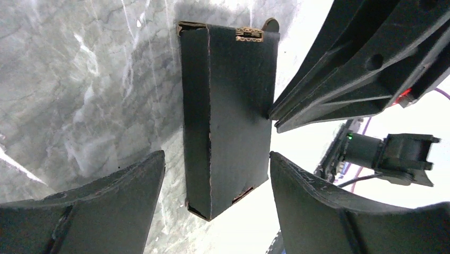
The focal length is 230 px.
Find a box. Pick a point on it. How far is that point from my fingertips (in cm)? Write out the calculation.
Where the fingertips would meet: pixel (215, 155), depth ≈ 14.9 cm
Box: pixel (228, 55), depth ≈ 13.7 cm
Forward = object depth - fingertip depth = 13.7 - 14.9 = -1.2 cm
Right of the fingertips ≈ 0.9 cm
Down from the fingertips ≈ -6.1 cm
Distance = √(forward² + right² + down²) = √((-1.2)² + 0.9² + (-6.1)²) = 6.3 cm
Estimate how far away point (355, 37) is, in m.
0.14
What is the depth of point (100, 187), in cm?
8.6
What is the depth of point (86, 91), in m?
0.11
